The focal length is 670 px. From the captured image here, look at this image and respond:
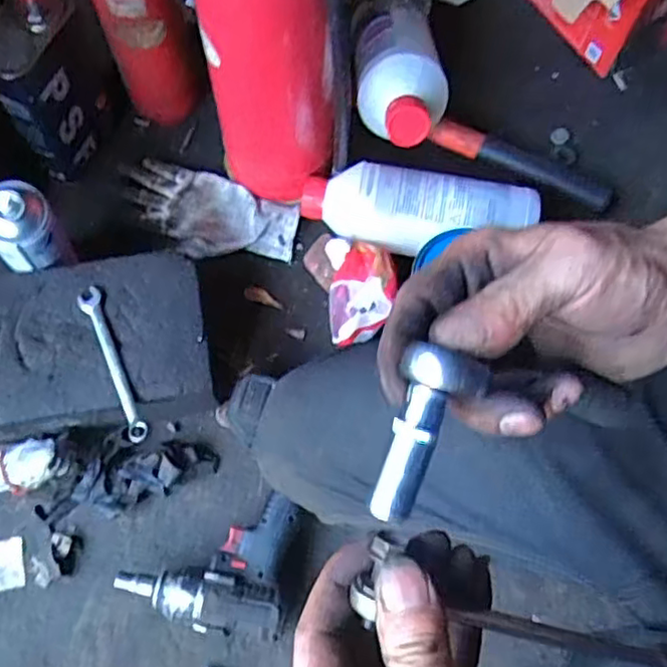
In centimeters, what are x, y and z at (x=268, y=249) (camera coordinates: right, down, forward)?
(-7.7, -9.9, 80.2)

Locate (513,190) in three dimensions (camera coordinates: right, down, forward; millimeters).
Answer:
(204, -162, 768)

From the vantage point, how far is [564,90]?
2.972 ft

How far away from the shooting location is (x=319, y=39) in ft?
1.985

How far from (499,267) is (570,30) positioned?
762mm

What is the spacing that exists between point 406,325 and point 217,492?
502 millimetres

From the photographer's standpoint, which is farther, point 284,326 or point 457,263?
point 284,326

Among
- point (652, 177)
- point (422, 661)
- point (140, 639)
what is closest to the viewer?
point (422, 661)

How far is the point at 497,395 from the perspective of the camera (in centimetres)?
25.4

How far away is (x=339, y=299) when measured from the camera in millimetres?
719

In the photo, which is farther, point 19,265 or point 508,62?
point 508,62

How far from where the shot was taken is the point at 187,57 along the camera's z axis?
0.768m

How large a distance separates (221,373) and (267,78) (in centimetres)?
30.8

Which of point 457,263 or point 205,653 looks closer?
point 457,263

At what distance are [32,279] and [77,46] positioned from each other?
0.856 ft

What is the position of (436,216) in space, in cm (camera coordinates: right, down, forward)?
(11.2, -12.6, 73.5)

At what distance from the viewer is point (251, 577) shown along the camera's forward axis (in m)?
0.639

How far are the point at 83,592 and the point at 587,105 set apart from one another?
837 mm

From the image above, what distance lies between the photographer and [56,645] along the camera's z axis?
655 mm

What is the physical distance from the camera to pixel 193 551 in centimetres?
69.3

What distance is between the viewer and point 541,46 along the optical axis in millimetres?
923

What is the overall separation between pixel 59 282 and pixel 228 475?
0.863 ft

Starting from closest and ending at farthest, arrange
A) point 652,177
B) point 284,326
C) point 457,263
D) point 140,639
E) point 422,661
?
1. point 422,661
2. point 457,263
3. point 140,639
4. point 284,326
5. point 652,177
